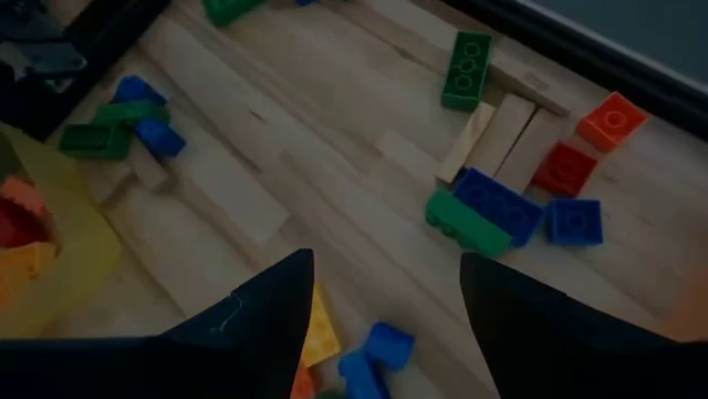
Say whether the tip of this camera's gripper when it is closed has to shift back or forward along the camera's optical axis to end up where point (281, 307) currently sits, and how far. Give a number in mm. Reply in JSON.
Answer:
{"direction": "back", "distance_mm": 35}

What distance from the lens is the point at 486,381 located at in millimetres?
264

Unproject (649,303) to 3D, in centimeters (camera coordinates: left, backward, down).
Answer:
(-20.9, -25.4, 7.3)

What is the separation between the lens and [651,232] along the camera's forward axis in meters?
0.264

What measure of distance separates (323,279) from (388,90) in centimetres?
18.5

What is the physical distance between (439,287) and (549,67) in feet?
0.693

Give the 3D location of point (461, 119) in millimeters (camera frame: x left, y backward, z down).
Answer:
(-93, -316, -72)

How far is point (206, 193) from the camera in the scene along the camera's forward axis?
356 mm

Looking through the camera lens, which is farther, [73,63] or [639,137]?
[73,63]

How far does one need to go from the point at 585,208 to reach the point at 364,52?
0.789ft

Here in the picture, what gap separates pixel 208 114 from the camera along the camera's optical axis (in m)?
0.379

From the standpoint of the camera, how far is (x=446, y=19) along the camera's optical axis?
0.344 m

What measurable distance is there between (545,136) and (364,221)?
16.3 cm

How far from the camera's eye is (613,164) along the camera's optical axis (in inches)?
11.05

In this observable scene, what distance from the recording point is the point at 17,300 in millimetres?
309

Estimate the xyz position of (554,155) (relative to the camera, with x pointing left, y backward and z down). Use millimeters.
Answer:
(-151, -273, -35)

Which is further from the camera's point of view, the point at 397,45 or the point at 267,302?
the point at 397,45

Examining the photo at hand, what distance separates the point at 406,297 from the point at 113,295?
28.9 cm

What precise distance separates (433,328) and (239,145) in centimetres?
25.0

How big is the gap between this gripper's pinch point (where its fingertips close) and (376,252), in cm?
19.8

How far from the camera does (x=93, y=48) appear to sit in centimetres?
41.7

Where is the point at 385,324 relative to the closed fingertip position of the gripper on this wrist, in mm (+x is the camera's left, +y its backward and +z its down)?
(-11, -161, 74)

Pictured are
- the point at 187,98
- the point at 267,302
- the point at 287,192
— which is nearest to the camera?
the point at 267,302

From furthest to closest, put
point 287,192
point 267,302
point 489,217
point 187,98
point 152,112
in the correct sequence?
point 187,98
point 152,112
point 287,192
point 489,217
point 267,302

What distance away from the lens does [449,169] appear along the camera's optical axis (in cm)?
28.7

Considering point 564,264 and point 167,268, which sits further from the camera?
point 167,268

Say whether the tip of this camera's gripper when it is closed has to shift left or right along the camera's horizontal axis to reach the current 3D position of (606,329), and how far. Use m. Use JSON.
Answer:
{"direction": "right", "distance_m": 0.032}
